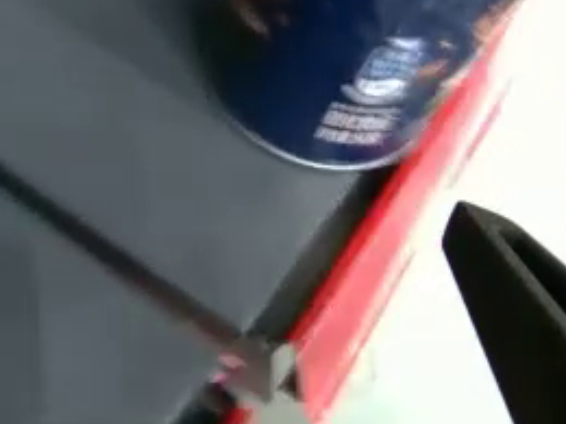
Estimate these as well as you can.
(1) I'd like the distance from the camera to point (527, 309).
A) 0.063 metres
B) 0.200 metres
C) 0.112 metres
Solution: C
(2) What's the 3D distance point (316, 340) to point (371, 251)?
A) 0.016 metres
B) 0.030 metres
C) 0.058 metres
Solution: B
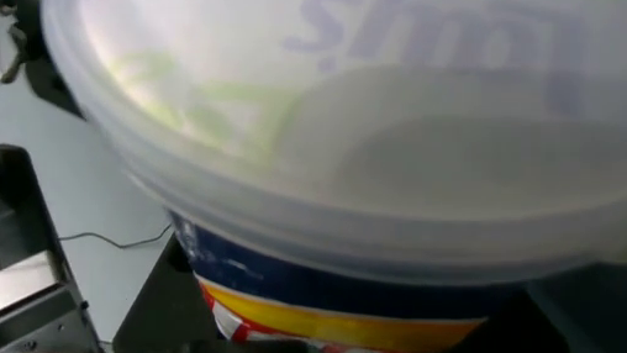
(3) I'd like the distance from the camera to point (43, 327).
A) 0.436 metres
B) 0.309 metres
Solution: A
(4) What's the 3D distance point (136, 212) to point (16, 259)?
A) 1.395 metres
B) 0.922 metres
C) 2.112 metres
D) 0.609 metres
Solution: B
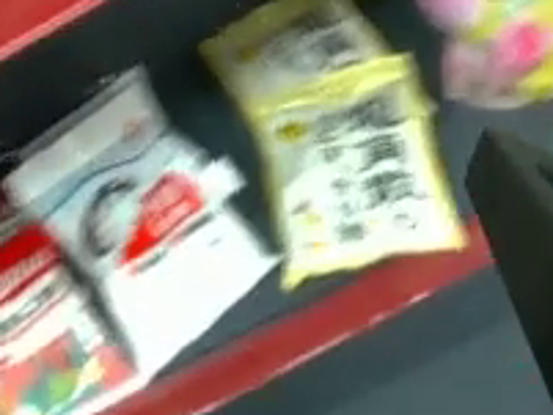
(5) I'd like the distance from the camera to point (331, 105).
A) 1.157 metres
B) 0.798 metres
Solution: B
(6) What's the 3D distance point (414, 6) to point (444, 6)?
A) 0.092 metres
B) 0.151 metres
Solution: B
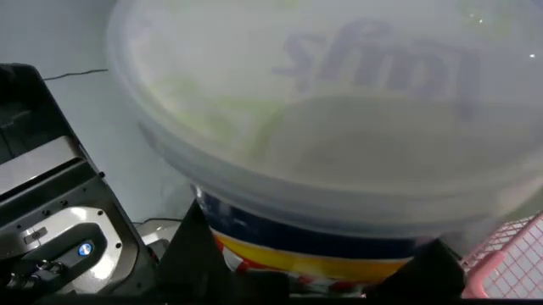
(7) I'd like the distance from the camera to point (501, 260).
A) 0.624 metres
B) 0.417 metres
Solution: B
